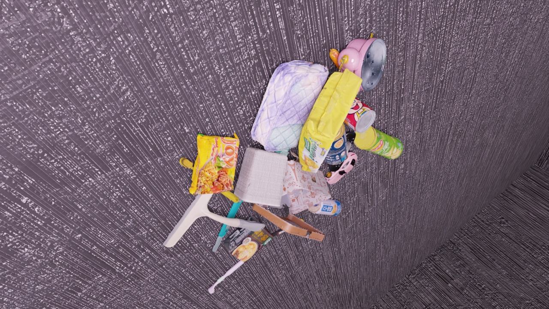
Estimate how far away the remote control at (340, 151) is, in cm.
113.1
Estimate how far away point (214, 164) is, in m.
0.790
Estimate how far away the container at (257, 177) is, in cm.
87.9
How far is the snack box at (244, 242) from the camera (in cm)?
111.5
